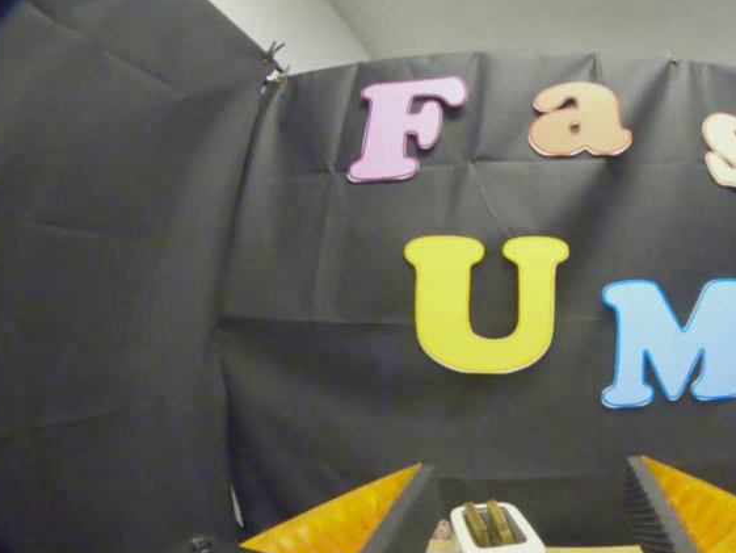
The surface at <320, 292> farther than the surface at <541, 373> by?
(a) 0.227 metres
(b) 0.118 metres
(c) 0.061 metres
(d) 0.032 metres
a
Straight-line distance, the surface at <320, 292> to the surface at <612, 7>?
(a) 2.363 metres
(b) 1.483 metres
a
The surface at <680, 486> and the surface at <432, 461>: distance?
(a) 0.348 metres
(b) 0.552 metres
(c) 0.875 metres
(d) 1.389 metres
c
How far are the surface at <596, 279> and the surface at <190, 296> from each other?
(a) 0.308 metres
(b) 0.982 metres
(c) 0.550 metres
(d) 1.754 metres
b
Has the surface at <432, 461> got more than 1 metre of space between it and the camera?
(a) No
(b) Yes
a
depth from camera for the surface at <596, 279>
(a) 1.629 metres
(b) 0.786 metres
b
